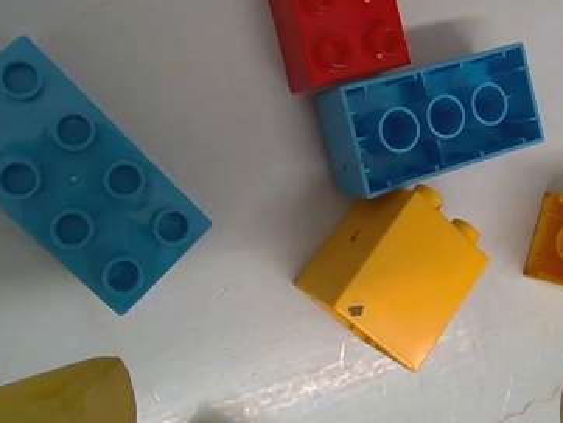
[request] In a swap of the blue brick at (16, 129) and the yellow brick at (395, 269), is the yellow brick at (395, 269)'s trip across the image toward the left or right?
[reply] Left.
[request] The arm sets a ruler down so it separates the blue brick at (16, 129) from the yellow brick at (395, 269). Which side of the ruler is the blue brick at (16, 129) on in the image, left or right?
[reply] Left.
